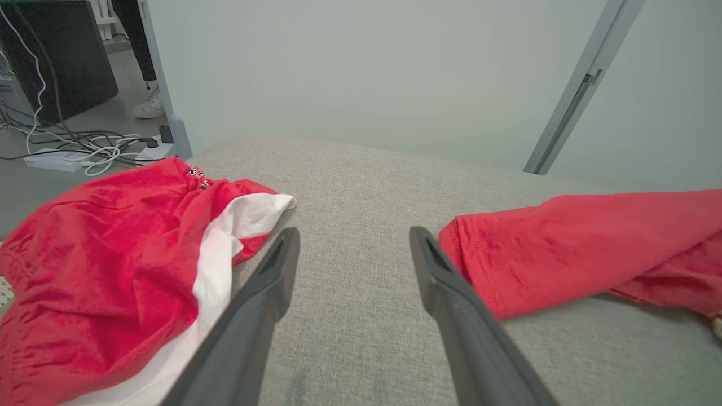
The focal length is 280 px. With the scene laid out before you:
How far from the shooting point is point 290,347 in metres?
0.169

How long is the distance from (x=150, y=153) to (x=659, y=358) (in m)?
1.360

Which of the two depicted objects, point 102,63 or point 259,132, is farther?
point 102,63

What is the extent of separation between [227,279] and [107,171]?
1.128 metres

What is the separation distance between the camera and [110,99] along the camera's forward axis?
1478 millimetres

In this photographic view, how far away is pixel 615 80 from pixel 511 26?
26.2 cm

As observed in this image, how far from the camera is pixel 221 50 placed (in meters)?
0.633

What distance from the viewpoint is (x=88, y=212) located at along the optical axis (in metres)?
0.175

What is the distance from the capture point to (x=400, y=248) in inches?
9.52

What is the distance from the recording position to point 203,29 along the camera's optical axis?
609 millimetres

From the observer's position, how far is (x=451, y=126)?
2.180 feet

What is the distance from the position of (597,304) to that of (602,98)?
606 mm

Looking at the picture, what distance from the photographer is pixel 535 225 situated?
0.224 m

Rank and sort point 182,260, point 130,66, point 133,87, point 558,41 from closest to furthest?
point 182,260 → point 558,41 → point 133,87 → point 130,66

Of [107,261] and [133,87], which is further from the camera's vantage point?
[133,87]

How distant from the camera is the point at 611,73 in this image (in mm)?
562

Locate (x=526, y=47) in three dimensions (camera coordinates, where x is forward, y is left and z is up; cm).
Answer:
(55.3, -33.8, 33.8)

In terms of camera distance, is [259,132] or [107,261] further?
[259,132]

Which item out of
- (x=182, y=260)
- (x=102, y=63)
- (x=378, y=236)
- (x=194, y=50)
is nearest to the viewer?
(x=182, y=260)

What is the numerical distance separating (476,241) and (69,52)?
6.077 ft

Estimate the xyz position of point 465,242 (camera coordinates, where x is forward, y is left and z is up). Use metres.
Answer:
(0.226, -0.085, -0.024)

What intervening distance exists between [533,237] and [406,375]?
145mm

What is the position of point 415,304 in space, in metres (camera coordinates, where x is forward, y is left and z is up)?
(0.199, -0.039, -0.066)
